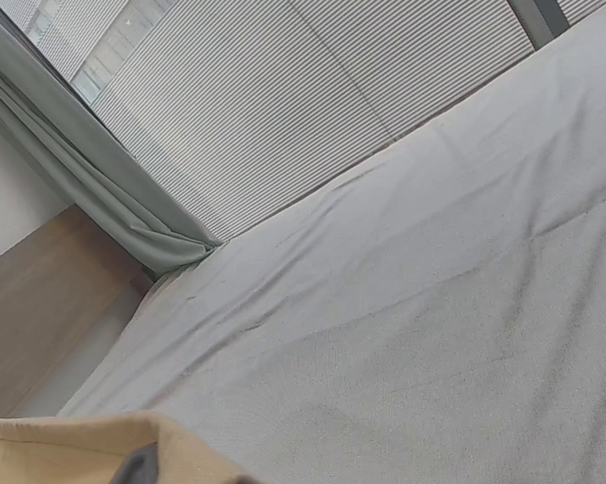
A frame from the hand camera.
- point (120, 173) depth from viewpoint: 1201mm
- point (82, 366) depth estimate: 1045mm
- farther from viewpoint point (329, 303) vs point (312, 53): point (312, 53)
